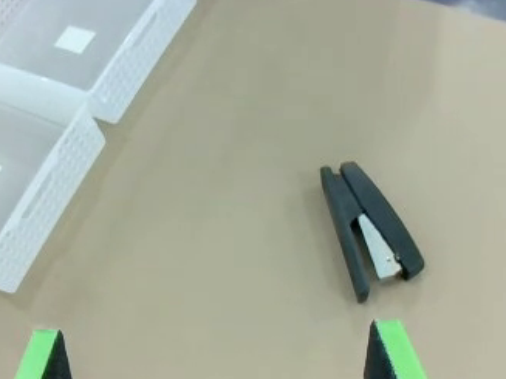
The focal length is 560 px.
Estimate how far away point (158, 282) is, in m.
0.515
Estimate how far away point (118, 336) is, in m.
0.499
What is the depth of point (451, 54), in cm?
53.7
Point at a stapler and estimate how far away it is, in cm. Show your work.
Pixel: (358, 206)
Edges: (338, 236), (396, 216)
Size in pixels = √((396 - 338)² + (236 - 216)²) = 61 px
Real size ≈ 5.3 cm
Distance = focal length · real size / size in pixels = 560 · 5.3 / 61 = 48.7 cm
